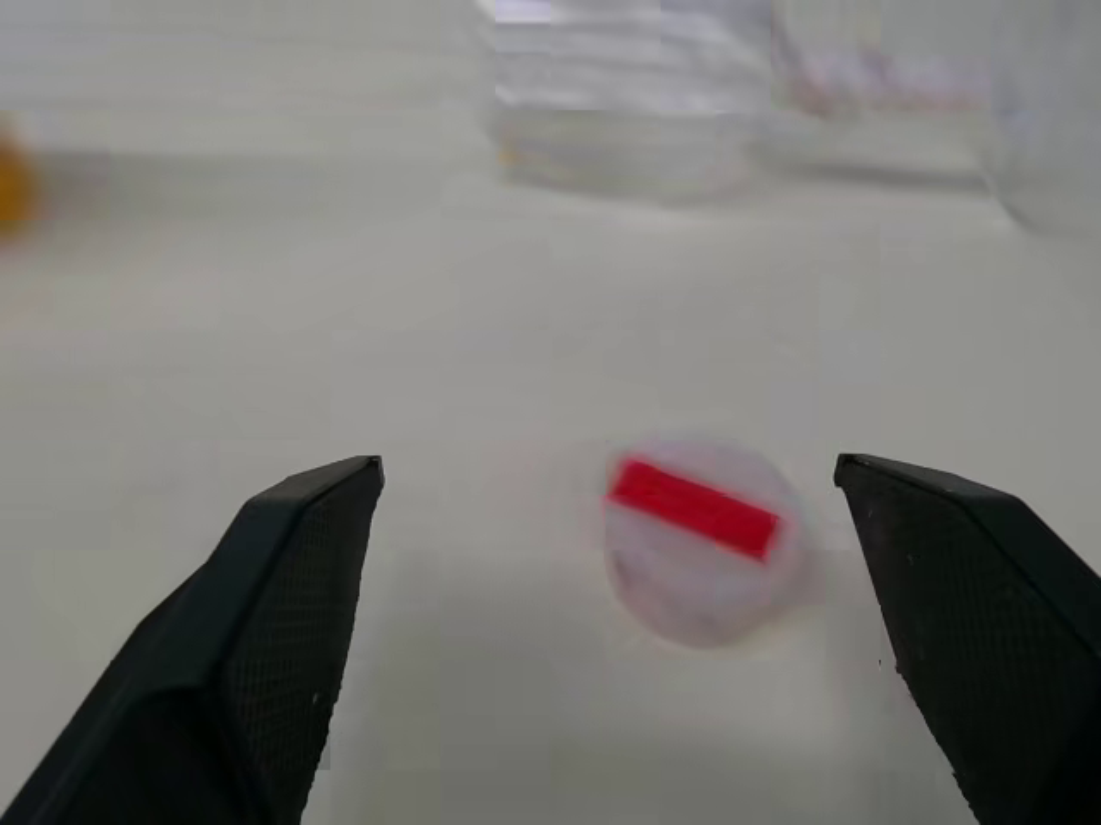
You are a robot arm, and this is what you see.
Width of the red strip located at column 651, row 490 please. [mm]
10 mm.
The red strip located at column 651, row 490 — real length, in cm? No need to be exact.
4 cm.
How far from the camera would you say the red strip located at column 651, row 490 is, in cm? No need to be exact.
16 cm.
